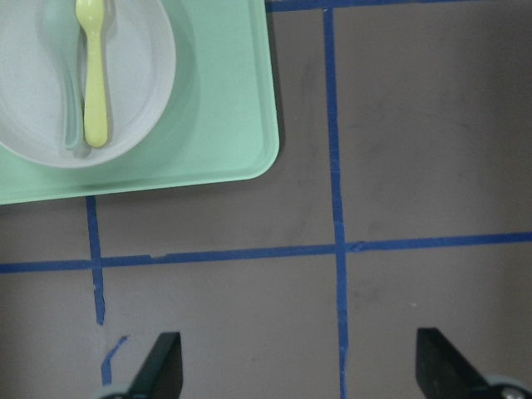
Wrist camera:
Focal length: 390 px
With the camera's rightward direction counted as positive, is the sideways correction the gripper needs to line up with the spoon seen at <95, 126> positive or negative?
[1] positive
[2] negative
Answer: 2
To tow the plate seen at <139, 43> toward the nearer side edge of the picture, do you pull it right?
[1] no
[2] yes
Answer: 1
